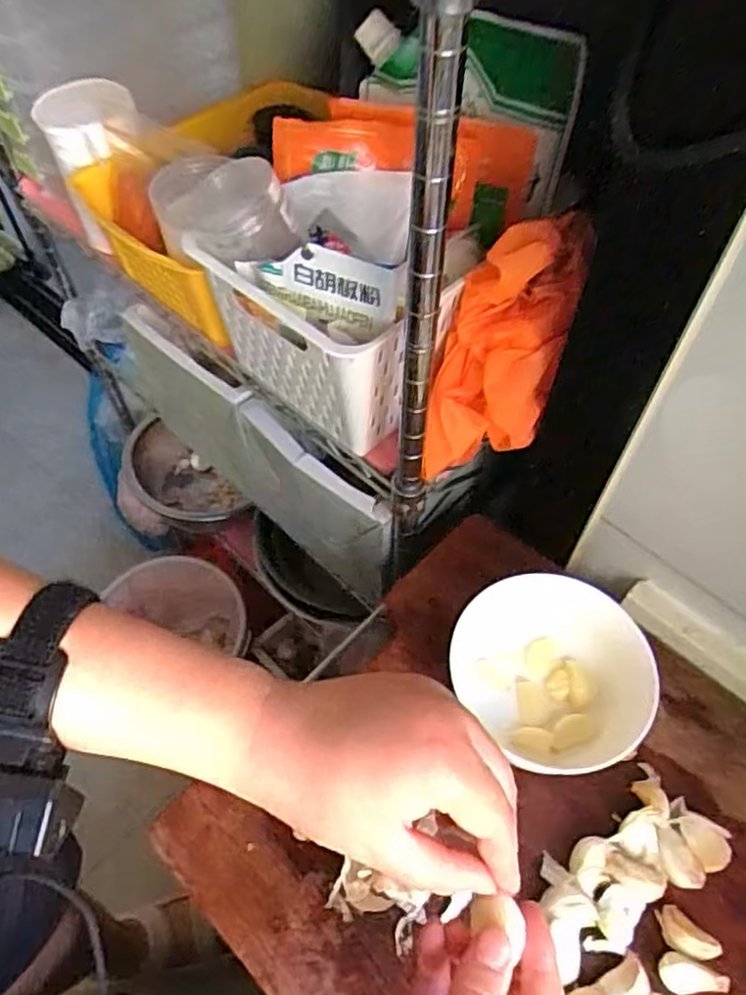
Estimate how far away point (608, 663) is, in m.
0.435
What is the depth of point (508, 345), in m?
0.438
